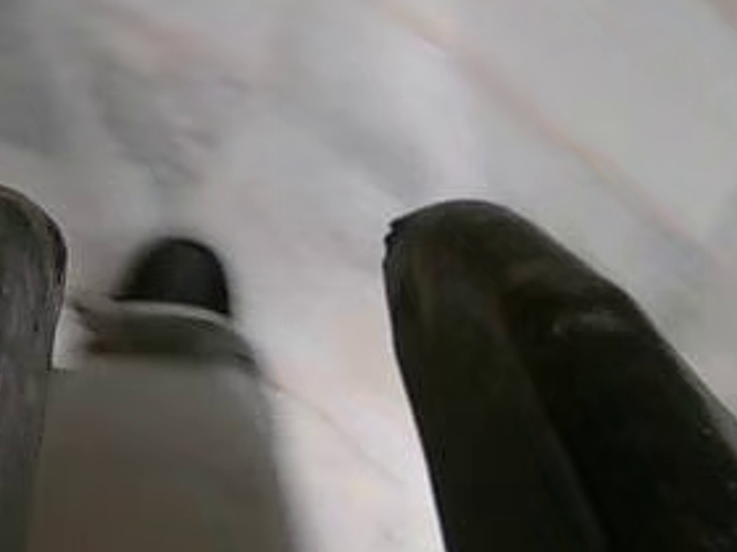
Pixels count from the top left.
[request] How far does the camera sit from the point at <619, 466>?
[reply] The distance between the lens and the point at <619, 466> is 67 millimetres.
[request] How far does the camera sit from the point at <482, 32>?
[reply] The distance between the lens and the point at <482, 32> is 637 millimetres.
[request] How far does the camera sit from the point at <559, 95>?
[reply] The distance between the lens and the point at <559, 95> is 645 millimetres.
